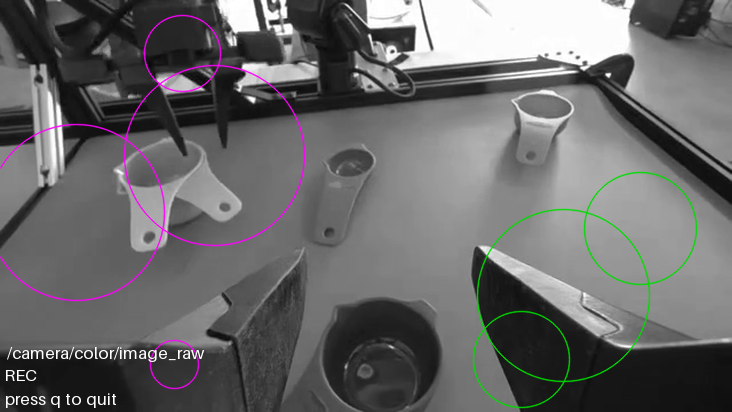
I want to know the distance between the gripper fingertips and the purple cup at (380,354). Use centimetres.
It measures 17.4 cm.

